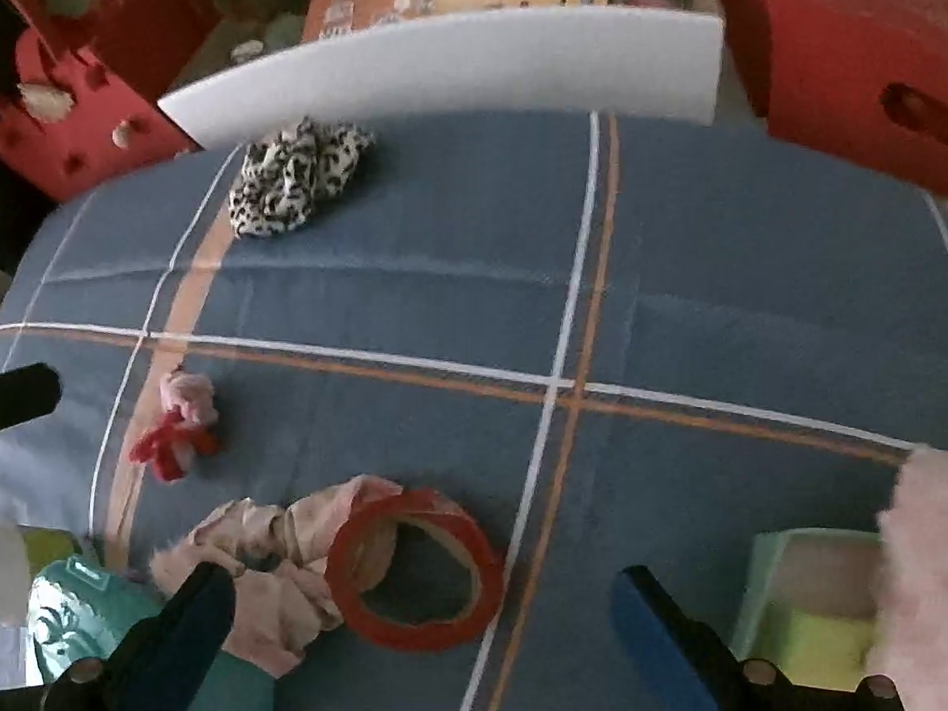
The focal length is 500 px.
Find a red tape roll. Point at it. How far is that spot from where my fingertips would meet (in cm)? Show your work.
Where the fingertips would meet: pixel (420, 563), depth ≈ 12.9 cm
Red tape roll: pixel (419, 507), depth ≈ 16.1 cm
Forward = object depth - fingertip depth = 16.1 - 12.9 = 3.2 cm
Right of the fingertips ≈ 0.0 cm
Down from the fingertips ≈ -1.0 cm
Straight-line distance = √(forward² + right² + down²) = √(3.2² + 0.0² + (-1.0)²) = 3.4 cm
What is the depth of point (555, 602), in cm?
15.7
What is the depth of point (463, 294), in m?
0.198
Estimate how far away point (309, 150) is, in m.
0.214
